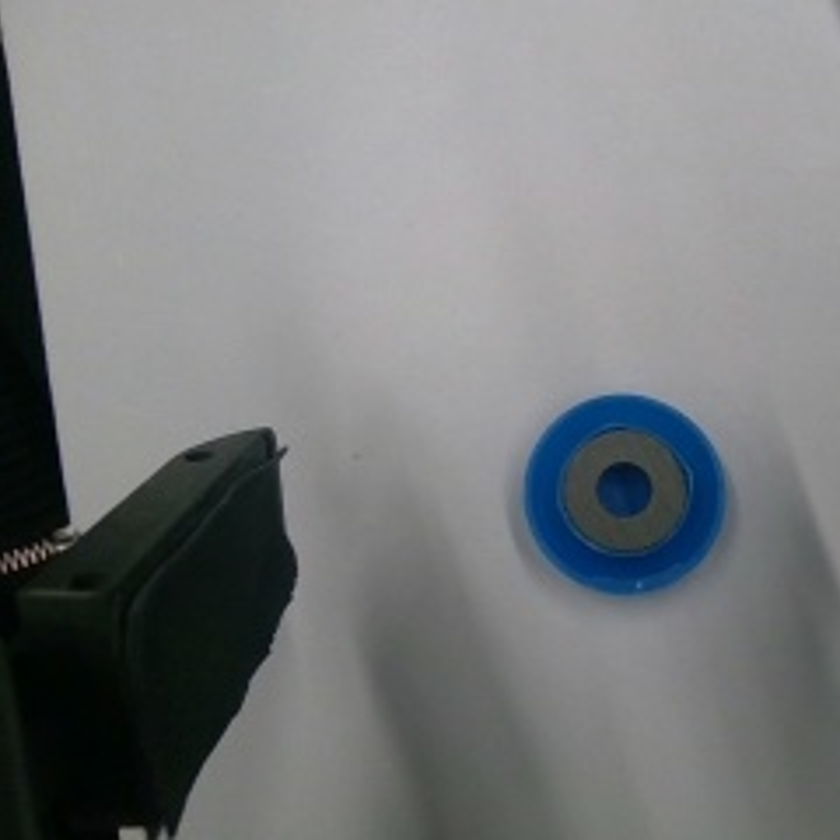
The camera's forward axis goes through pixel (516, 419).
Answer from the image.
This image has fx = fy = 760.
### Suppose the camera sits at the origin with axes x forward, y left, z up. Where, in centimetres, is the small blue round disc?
(11.2, -1.6, -0.9)

